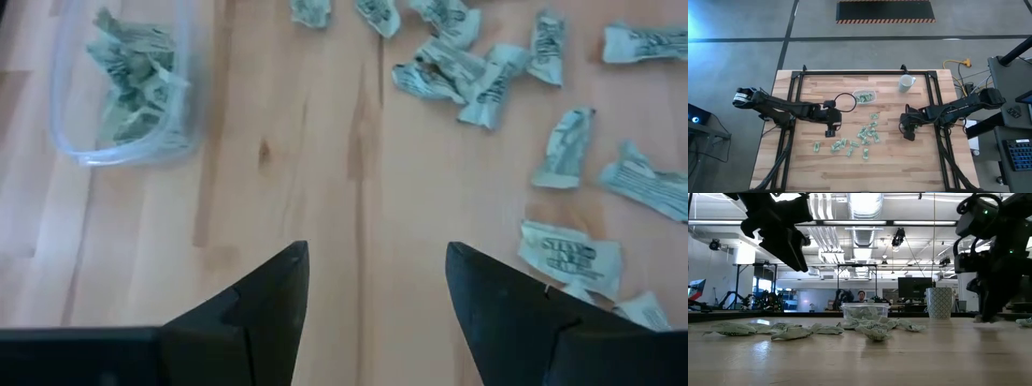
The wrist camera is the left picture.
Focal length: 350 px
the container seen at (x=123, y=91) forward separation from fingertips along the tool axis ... 15.3 centimeters.
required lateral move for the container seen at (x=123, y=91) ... Left.
